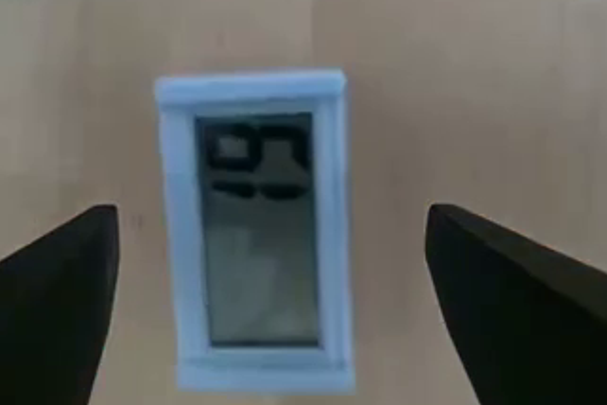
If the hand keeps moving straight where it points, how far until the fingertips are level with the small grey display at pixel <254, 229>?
The small grey display at pixel <254, 229>: 0.5 inches.
